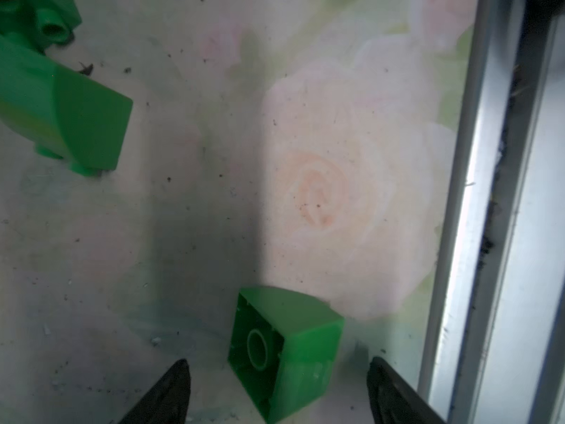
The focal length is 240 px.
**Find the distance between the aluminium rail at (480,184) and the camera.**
Close to 8.8 cm.

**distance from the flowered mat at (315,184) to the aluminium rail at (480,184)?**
My estimate is 5.9 cm.

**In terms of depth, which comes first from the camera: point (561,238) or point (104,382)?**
Point (561,238) is in front.

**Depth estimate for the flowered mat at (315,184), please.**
I'd say 9.3 cm.

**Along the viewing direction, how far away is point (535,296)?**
About 8.9 cm.

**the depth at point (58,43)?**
Roughly 9.9 cm.

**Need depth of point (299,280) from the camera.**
Somewhere near 9.7 cm.

